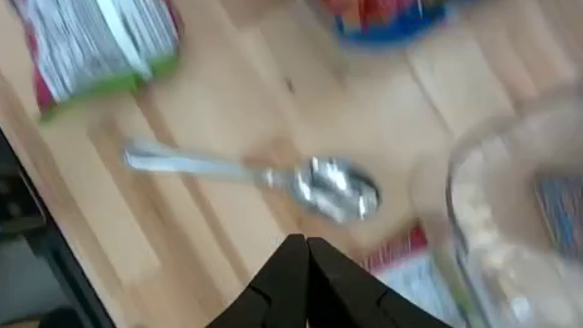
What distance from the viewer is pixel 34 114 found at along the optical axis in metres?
0.290

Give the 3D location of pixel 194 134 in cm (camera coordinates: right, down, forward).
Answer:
(-6.8, -2.1, 28.8)

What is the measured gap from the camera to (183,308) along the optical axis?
286 millimetres

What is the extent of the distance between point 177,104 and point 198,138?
1.13 inches

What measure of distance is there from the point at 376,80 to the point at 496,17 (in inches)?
3.49

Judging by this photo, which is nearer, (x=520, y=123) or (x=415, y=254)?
(x=415, y=254)

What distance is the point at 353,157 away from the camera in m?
0.285

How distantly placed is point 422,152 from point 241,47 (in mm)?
143

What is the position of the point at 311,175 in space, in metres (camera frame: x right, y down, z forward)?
(0.013, 0.008, 0.279)

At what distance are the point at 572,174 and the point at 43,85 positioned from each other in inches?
12.94

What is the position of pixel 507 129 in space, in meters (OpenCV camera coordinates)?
(0.145, -0.023, 0.283)

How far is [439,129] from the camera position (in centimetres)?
28.4

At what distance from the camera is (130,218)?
0.288 metres

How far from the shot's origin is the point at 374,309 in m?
0.065

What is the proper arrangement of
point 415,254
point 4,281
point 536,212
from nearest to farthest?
1. point 415,254
2. point 536,212
3. point 4,281

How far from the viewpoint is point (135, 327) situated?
0.287 meters

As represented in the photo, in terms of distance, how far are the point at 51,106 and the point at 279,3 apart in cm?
16.5

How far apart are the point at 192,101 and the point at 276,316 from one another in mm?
245

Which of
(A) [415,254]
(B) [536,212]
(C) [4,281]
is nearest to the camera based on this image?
(A) [415,254]

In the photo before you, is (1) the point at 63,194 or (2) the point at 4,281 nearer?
(1) the point at 63,194

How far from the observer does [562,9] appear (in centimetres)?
28.3

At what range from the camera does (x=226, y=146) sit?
0.287 m
